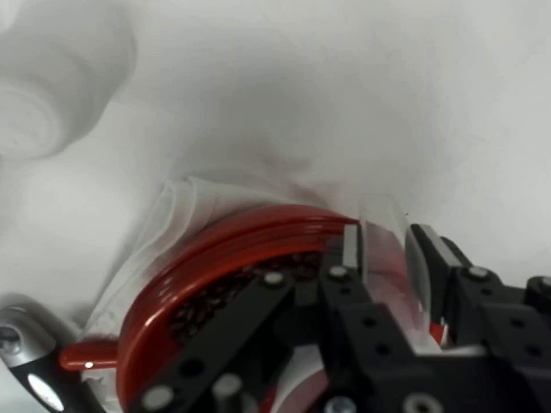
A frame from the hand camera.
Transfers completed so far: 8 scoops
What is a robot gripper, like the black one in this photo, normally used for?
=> It is used for grasping and moving objects.
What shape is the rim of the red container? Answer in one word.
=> Round
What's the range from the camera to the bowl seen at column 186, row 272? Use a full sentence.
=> The depth of the bowl seen at column 186, row 272 is 17.7 centimetres.
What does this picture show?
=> A black gripper holds a clear plastic object over a red container with small dark pieces inside, with a white bottle-like object nearby on a white surface.
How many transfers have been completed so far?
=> 8 scoops
